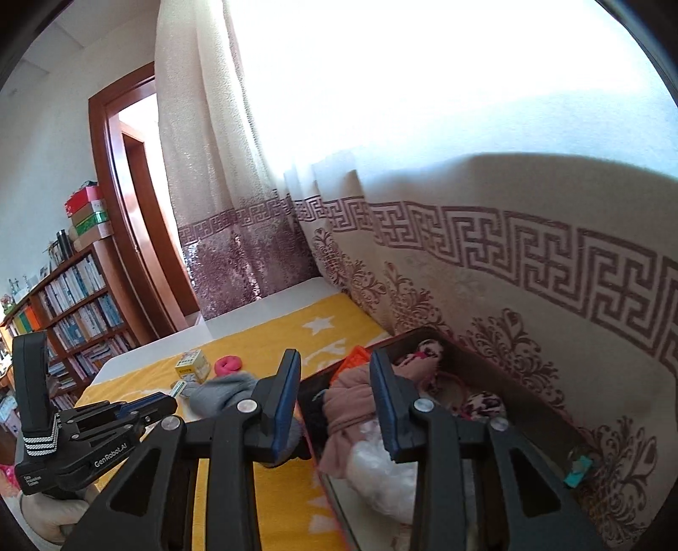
### How far do you reckon pixel 355,382 is from pixel 299,326? I need it in millimeters. Just the number.
324

### Depth of pixel 299,326 from the viewer? I need it in millimeters. Just the number.
500

### Which object, pixel 355,382 or pixel 359,125, has more distance to the camera?
pixel 359,125

### how far away is pixel 322,270 from pixel 273,491
I need it in millimeters. Just the number.
513

### When you look at this picture and think about how far things are from the camera, which would you say is nearer, pixel 521,404 or pixel 273,491?
pixel 521,404

### is pixel 322,270 nearer to camera compared to pixel 174,264
Reply YES or NO.
YES

### Measure how far pixel 359,125 and pixel 174,264 are from each other. I need it in millimeters. Just the number.
2608

